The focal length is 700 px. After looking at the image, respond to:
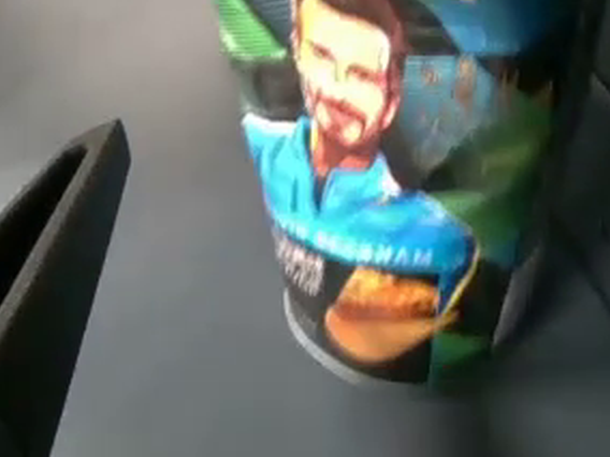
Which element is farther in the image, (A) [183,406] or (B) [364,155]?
(A) [183,406]

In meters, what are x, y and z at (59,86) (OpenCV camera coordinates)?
(-0.096, -0.056, 0.279)

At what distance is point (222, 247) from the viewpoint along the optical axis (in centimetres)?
21.8

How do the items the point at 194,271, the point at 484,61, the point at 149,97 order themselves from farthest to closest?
the point at 149,97
the point at 194,271
the point at 484,61

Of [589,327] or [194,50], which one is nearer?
[589,327]

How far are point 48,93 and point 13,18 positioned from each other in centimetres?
6.2

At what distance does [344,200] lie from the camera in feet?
0.418

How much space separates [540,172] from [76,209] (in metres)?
0.077

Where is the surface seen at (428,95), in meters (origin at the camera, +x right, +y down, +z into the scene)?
(0.019, -0.020, 0.104)

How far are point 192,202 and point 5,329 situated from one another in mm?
149

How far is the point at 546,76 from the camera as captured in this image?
10.4cm

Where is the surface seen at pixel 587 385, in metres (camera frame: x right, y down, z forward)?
(0.071, 0.039, 0.175)

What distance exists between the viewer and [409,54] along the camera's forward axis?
99 millimetres

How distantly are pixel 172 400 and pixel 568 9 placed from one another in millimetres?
141

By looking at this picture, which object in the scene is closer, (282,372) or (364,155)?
(364,155)

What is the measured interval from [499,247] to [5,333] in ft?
0.288

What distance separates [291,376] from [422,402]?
0.035 metres

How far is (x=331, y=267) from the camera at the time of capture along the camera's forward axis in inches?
5.67

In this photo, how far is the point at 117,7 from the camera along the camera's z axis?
1.011 feet

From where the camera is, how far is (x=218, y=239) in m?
0.220

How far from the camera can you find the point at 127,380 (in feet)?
0.642

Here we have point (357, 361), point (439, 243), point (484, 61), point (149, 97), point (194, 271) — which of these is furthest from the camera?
point (149, 97)

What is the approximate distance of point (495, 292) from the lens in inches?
5.72
